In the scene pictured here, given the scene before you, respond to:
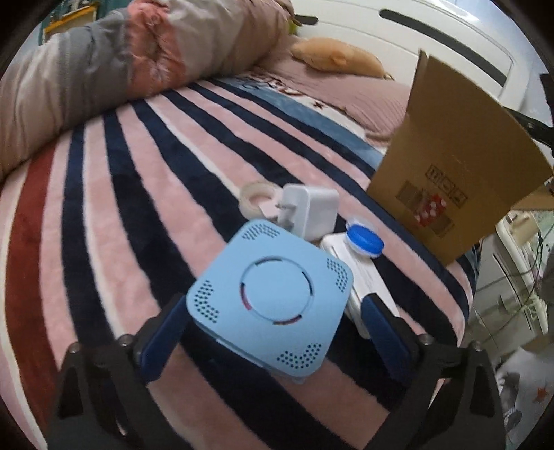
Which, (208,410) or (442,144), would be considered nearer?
(208,410)

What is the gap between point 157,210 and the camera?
0.160m

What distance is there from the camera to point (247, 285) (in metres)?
0.112

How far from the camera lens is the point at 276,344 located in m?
0.095

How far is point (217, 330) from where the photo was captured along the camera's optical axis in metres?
0.093

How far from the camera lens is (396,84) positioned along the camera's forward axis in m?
0.388

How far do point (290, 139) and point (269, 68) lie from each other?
0.411 metres

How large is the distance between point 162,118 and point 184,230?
24.2cm

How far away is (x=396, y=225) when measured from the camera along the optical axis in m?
0.206

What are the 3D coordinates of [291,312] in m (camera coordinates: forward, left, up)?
(0.107, -0.008, -0.041)

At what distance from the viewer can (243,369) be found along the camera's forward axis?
0.343ft

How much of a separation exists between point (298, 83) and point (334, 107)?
0.443 ft

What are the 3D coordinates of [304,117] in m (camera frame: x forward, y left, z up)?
(0.333, -0.050, 0.207)

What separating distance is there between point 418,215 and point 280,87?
0.442 metres

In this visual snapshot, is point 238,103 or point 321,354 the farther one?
point 238,103

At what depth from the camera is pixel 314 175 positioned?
0.744 feet

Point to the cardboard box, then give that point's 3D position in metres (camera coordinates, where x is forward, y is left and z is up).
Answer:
(450, 173), at (0.139, -0.158, 0.055)

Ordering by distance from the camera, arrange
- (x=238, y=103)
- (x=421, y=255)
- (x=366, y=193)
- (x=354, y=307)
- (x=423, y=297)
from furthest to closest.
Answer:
(x=238, y=103) > (x=366, y=193) > (x=421, y=255) > (x=423, y=297) > (x=354, y=307)
